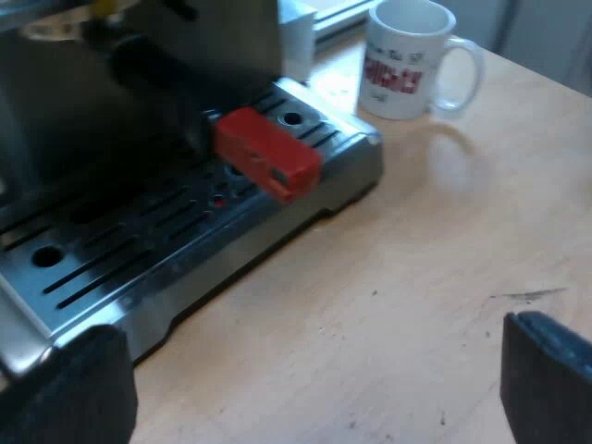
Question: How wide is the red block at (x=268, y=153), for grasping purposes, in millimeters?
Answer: About 24 mm

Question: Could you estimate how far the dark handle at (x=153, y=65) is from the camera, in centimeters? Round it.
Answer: About 25 cm

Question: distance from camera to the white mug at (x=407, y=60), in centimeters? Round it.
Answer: About 53 cm

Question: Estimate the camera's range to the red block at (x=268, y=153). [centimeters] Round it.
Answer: About 22 cm

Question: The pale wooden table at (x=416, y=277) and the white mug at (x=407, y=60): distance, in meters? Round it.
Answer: About 0.22 m

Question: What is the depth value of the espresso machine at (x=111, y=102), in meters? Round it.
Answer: About 0.40 m

